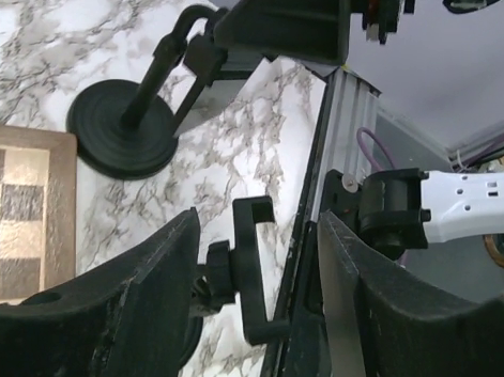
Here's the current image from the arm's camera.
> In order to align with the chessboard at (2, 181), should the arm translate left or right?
left
